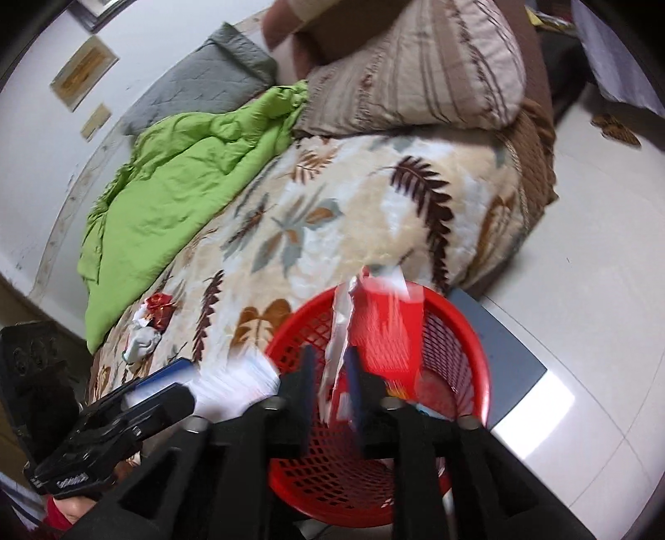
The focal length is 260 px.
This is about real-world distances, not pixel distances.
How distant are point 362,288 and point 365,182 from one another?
23.8cm

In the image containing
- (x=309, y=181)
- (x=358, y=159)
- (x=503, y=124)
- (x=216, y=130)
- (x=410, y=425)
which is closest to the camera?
(x=410, y=425)

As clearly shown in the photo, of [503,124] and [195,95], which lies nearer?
[503,124]

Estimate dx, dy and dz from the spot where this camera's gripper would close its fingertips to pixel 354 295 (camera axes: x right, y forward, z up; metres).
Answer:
(0.013, 0.011, 0.032)

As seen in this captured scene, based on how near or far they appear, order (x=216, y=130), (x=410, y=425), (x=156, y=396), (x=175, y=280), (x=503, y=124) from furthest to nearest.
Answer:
1. (x=216, y=130)
2. (x=175, y=280)
3. (x=503, y=124)
4. (x=156, y=396)
5. (x=410, y=425)

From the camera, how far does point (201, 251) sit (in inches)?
20.23

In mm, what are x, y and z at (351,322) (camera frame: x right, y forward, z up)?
(12, 136, -19)

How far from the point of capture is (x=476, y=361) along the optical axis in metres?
0.14

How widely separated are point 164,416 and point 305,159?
0.51 meters

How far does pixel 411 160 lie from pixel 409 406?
321 millimetres

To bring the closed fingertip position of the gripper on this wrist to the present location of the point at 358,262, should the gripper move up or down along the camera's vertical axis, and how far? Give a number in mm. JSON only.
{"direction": "up", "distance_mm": 63}

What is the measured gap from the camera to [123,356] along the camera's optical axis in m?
0.36

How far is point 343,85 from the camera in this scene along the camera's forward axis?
448 mm

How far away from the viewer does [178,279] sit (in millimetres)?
553

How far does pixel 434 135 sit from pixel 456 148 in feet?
0.17

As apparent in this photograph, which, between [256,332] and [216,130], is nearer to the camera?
[256,332]

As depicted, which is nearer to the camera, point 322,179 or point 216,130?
point 322,179

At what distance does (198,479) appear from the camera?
0.05 meters

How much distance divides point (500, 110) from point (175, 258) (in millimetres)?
832

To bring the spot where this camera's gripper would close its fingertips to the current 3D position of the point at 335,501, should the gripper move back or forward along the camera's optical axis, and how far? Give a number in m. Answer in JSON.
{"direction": "forward", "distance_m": 0.020}

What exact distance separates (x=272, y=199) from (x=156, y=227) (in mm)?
507

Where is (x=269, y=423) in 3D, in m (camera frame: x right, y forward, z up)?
(-0.019, 0.071, -0.043)

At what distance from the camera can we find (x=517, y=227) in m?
0.34

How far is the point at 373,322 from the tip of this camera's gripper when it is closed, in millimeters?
30

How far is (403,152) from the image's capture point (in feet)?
1.04

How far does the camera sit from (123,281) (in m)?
0.68

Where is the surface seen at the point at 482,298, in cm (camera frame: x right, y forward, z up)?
(39.8, 57.3, -2.9)
